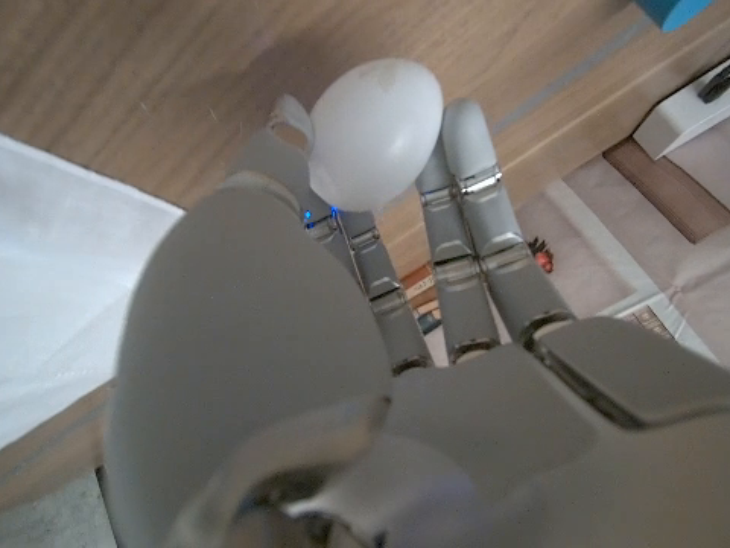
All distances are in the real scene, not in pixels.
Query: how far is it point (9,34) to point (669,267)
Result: They're about 26.0 inches apart.
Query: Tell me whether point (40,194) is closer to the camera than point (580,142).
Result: Yes.
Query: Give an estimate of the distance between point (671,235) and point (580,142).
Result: Approximately 8.1 inches.
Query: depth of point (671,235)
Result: I'd say 19.8 inches.
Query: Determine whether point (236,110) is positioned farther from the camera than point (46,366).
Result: No.
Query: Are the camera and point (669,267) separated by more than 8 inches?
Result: Yes.
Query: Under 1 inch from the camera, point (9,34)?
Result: No.
